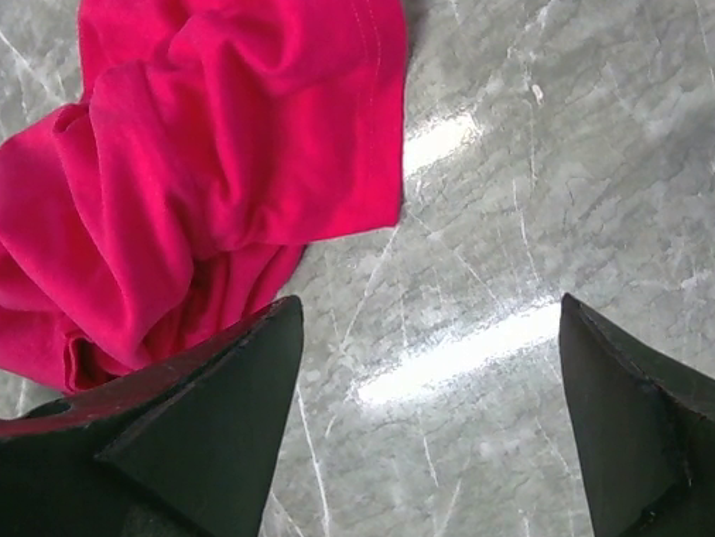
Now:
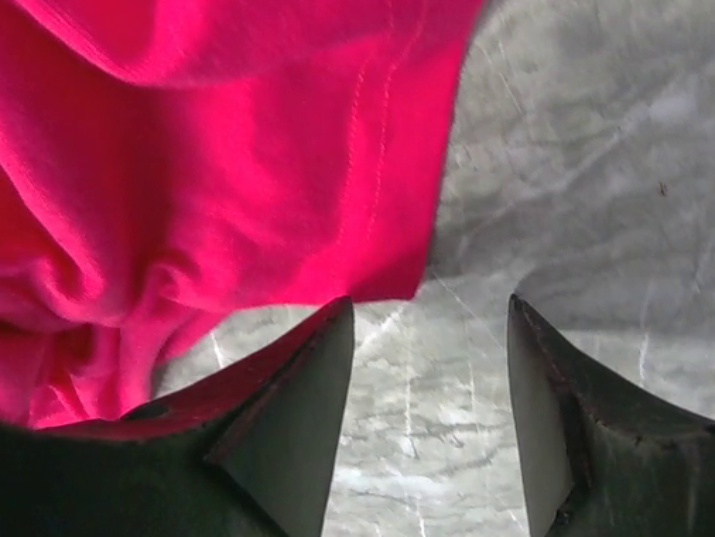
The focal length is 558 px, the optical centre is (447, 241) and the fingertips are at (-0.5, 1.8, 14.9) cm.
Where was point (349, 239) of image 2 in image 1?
[359, 190]
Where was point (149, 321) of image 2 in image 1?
[249, 259]
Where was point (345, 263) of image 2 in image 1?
[357, 206]
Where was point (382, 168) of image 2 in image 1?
[372, 145]
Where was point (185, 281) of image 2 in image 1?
[274, 220]
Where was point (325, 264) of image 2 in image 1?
[347, 208]
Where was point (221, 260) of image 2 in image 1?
[294, 204]
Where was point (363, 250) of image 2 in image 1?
[366, 197]
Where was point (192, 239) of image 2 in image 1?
[281, 189]
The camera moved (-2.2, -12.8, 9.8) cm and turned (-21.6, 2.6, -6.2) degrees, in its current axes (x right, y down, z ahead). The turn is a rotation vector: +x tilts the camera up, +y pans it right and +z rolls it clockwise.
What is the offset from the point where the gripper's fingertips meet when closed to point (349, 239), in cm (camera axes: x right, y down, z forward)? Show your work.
In image 1: (359, 190)
Lens distortion: small
Corrected for the turn = (359, 190) rotated by (21.6, -2.6, 6.2) degrees = (340, -55)
Disparity in y = -55 − 239 = -294 px
Pixels from centre = -55 − 241 = -296 px
Depth = (focal length × move down − pixels from centre × move ahead) ÷ disparity = (558 × (-12.8) − (-296) × 9.8) ÷ (-294) = (-7142.4 − (-2900.8)) ÷ (-294) = -4241.6 ÷ (-294) = 14.4 cm
Right of the camera = (x − centre x) × depth ÷ focal length = (349 − 447) × 14.4 ÷ 558 = -2.5 cm
Down from the camera = (y − centre y) × depth ÷ focal length = (239 − 241) × 14.4 ÷ 558 = -0.1 cm
Offset = (right, down, depth) − fingertips = (-2.5, -0.1, 14.4) − (-0.5, 1.8, 14.9) = (-2.0, -1.9, -0.5) cm
Is that point where the fingertips would close? maybe
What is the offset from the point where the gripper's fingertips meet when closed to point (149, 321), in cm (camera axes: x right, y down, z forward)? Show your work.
In image 1: (249, 259)
Lens distortion: small
Corrected for the turn = (249, 259) rotated by (21.6, -2.6, 6.2) degrees = (216, 13)
Disparity in y = 13 − 321 = -308 px
Pixels from centre = 13 − 241 = -228 px
Depth = (focal length × move down − pixels from centre × move ahead) ÷ disparity = (558 × (-12.8) − (-228) × 9.8) ÷ (-308) = (-7142.4 − (-2234.4)) ÷ (-308) = -4908 ÷ (-308) = 15.9 cm
Right of the camera = (x − centre x) × depth ÷ focal length = (149 − 447) × 15.9 ÷ 558 = -8.5 cm
Down from the camera = (y − centre y) × depth ÷ focal length = (321 − 241) × 15.9 ÷ 558 = 2.3 cm
Offset = (right, down, depth) − fingertips = (-8.5, 2.3, 15.9) − (-0.5, 1.8, 14.9) = (-8.0, 0.5, 1.0) cm
Is that point where the fingertips would close? no
